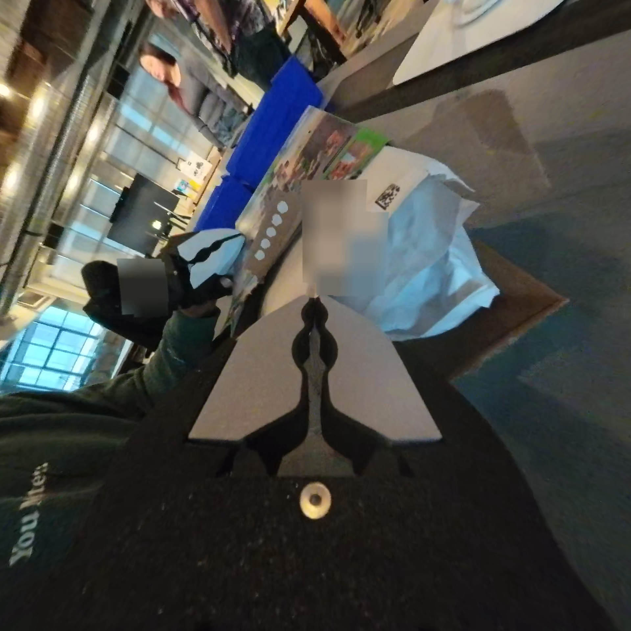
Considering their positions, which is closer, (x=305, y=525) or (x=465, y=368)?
(x=305, y=525)

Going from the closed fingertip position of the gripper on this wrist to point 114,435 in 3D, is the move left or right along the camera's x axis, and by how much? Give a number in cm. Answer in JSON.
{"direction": "left", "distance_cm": 30.7}

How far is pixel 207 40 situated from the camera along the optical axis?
5.142 feet

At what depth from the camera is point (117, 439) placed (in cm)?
40.1

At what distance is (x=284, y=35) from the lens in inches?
101.80

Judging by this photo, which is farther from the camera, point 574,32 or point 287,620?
point 574,32

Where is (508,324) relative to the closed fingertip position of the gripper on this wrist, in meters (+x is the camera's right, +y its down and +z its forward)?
(0.111, 0.014, 0.008)

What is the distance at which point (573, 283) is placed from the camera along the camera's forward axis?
13.7 centimetres

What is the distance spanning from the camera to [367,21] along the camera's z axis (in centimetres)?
315.8

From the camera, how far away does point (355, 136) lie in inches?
7.45

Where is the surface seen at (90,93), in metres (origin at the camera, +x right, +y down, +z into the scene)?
(-3.957, -3.899, 4.657)

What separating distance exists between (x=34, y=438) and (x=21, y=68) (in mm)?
6299

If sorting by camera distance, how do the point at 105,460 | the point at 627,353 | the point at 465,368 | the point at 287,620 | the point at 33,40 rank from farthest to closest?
the point at 33,40, the point at 105,460, the point at 465,368, the point at 627,353, the point at 287,620

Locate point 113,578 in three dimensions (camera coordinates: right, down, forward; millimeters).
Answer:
(-31, 40, 41)

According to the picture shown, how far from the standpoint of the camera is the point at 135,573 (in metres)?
0.04

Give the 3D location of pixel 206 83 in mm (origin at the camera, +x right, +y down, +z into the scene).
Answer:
(-1114, -2378, 2715)

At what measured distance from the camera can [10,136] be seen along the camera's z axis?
400.1cm

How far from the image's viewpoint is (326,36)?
8.862 ft

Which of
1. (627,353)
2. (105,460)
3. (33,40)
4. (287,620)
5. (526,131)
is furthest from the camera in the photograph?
(33,40)

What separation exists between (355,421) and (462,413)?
0.03m

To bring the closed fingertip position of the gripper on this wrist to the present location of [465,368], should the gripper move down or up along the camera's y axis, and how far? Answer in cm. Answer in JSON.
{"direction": "down", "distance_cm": 4.0}

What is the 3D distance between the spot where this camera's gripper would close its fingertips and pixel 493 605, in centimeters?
12.0

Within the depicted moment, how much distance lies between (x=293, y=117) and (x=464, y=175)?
58.9cm

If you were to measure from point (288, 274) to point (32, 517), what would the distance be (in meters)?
0.41

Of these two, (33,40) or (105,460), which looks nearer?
(105,460)

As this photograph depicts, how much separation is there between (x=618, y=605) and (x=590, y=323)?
106 millimetres

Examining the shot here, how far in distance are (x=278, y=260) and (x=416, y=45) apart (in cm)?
40.6
